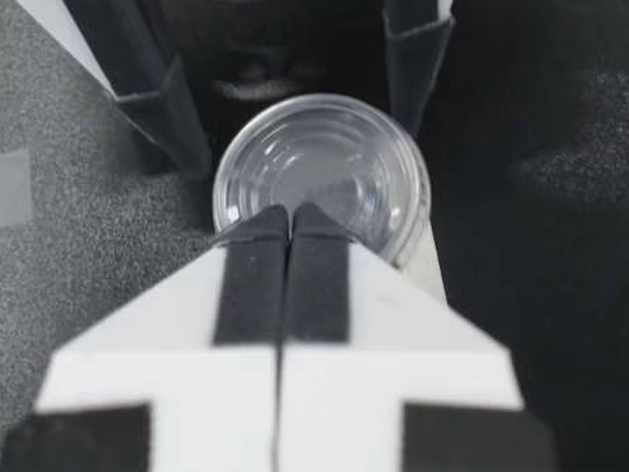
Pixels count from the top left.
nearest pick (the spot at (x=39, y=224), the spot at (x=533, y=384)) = the spot at (x=533, y=384)
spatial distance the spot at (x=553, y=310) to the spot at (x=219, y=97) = 0.100 metres
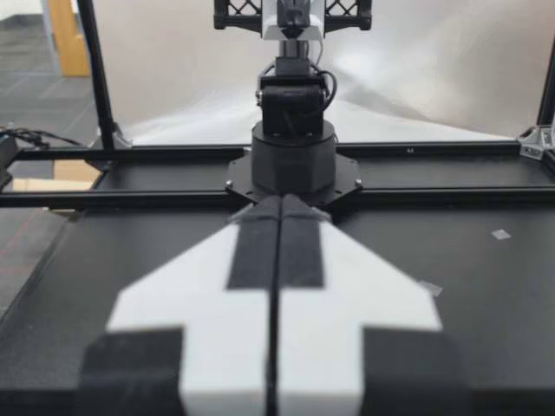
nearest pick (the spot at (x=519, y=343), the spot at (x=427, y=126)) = the spot at (x=519, y=343)
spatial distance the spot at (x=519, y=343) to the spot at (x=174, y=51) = 0.833 metres
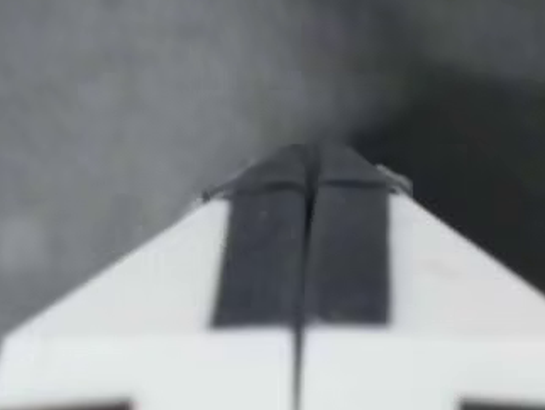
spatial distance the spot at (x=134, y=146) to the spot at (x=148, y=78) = 0.034 metres
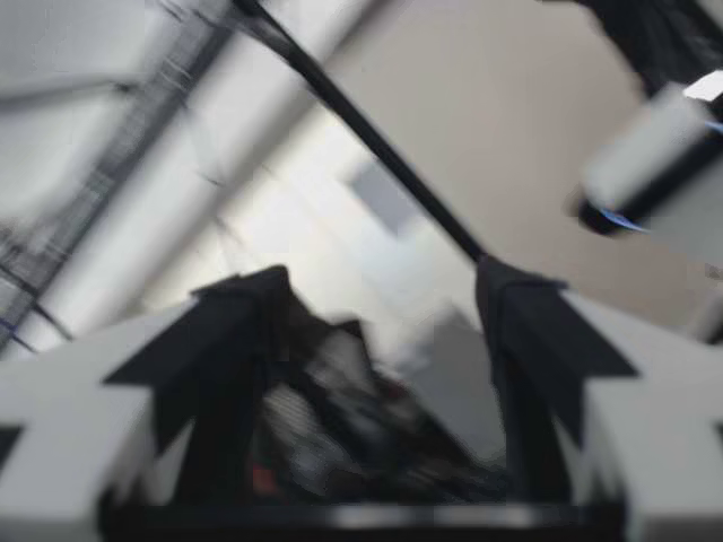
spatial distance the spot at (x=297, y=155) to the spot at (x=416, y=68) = 0.533 metres
